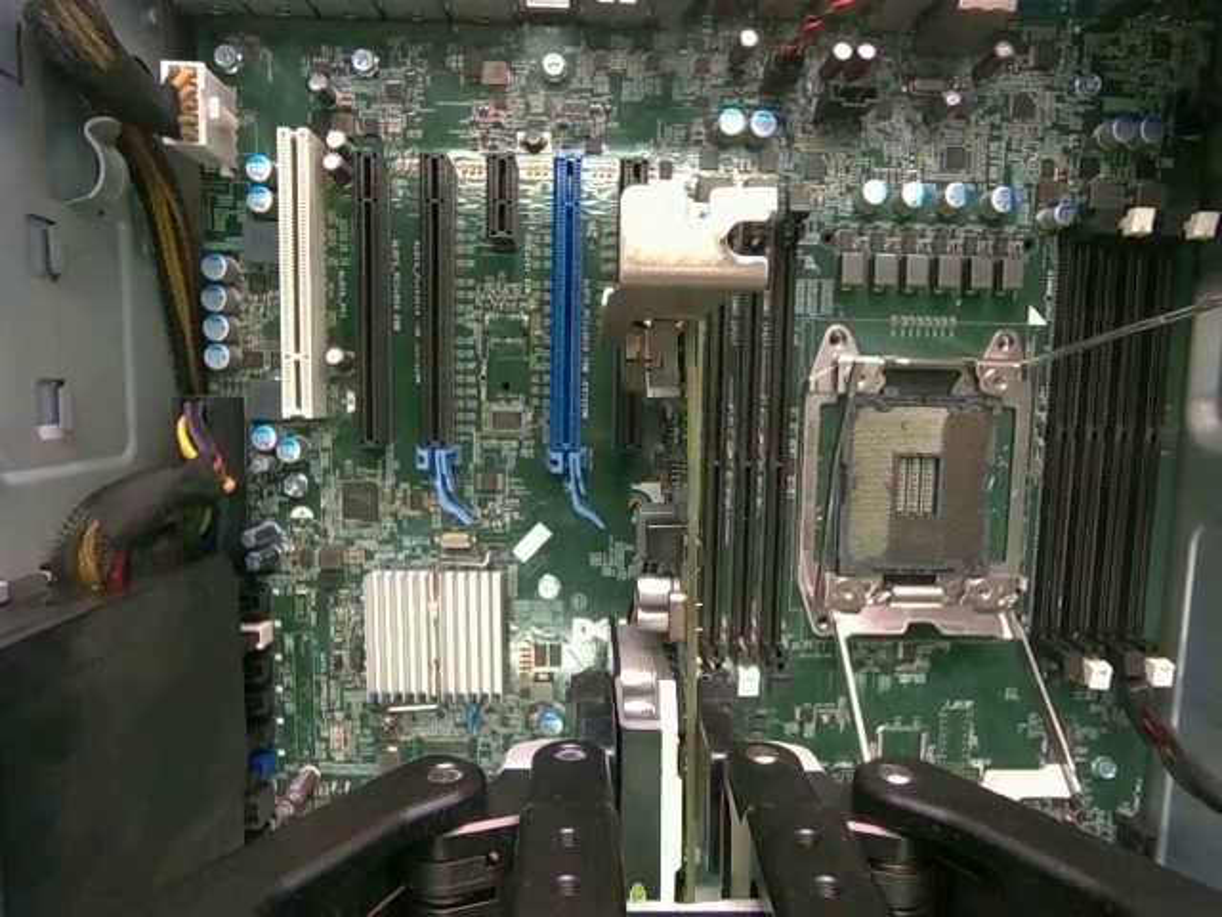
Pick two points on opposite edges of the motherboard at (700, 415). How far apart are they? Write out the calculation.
Actual size ≈ 30.7 cm
Endpoints: (246, 410), (1178, 421)
Size in pixels = √((1178 - 246)² + (421 - 410)²) = 932 px
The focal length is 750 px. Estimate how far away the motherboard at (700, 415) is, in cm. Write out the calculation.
Depth = focal length × actual size / size in pixels = 750 × 30.7 / 932 = 24.7 cm
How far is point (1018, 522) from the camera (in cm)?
25.1
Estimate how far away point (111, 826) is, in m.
0.17
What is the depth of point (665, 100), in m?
0.24
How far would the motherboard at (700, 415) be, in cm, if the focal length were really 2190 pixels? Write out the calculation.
Depth = focal length × actual size / size in pixels = 2190 × 30.7 / 932 = 72.1 cm
